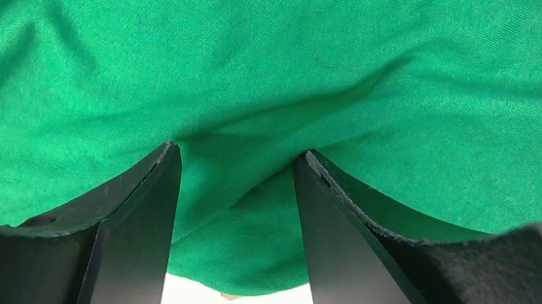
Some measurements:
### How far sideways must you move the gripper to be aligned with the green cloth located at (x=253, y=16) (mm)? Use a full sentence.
The off-center distance of the green cloth from the gripper centerline is 7 mm right.

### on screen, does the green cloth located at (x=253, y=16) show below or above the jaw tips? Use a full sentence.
The green cloth located at (x=253, y=16) appears above the jaw tips in the photo.

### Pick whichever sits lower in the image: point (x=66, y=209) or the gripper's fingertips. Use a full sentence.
Point (x=66, y=209) is lower in the image.

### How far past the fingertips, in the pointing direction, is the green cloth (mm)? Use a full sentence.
To be level with the green cloth, the gripper must still advance 30 mm.

